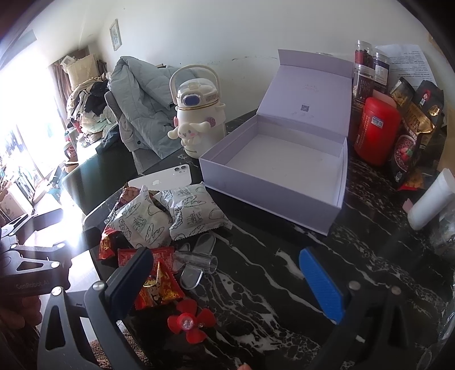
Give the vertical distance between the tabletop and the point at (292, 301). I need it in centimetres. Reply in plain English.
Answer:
It's 0.0 cm up.
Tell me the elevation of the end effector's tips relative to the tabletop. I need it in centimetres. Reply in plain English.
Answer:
The tips are 9.5 cm up.
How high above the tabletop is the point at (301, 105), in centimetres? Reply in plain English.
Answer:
Its height is 9.0 cm.
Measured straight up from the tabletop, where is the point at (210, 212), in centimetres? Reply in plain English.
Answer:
It's 4.0 cm up.
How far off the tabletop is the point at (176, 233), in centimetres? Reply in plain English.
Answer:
Its height is 3.7 cm.
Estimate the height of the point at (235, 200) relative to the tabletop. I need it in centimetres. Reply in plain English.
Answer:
Its height is 0.0 cm.
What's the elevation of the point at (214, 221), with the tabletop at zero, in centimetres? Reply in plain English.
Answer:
Its height is 2.7 cm.
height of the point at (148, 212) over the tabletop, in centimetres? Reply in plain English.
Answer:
Its height is 4.7 cm.
